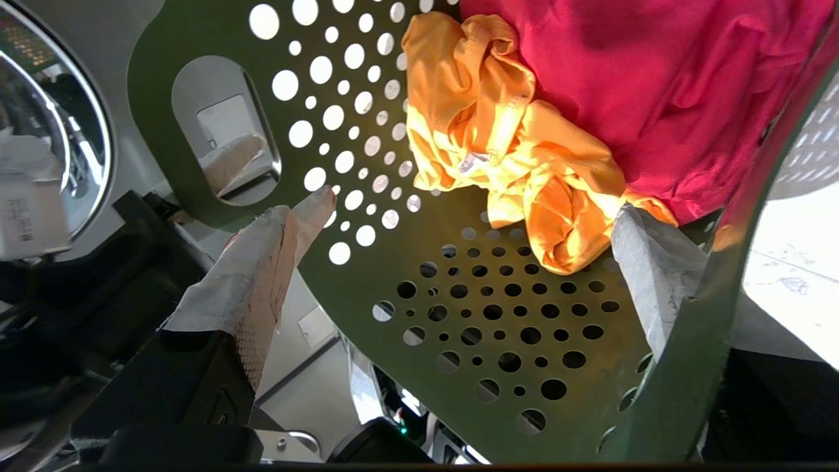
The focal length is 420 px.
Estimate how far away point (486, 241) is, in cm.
42.7
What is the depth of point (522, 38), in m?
0.269
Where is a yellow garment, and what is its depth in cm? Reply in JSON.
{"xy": [497, 130], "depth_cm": 29.7}
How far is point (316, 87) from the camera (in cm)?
30.2
